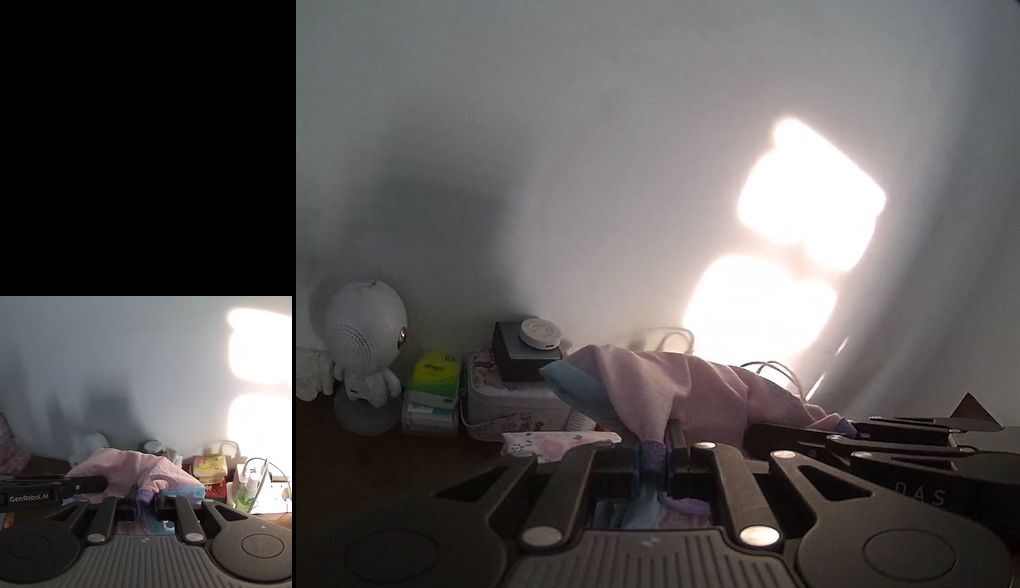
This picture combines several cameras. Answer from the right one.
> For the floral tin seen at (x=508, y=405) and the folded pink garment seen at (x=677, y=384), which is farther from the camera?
the floral tin
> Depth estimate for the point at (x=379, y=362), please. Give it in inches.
9.8 in
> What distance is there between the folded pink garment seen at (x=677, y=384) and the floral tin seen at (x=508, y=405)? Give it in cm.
20.5 cm
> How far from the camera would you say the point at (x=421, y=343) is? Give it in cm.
32.3 cm
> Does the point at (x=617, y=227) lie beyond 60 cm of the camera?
no
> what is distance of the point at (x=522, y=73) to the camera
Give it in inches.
10.0 in
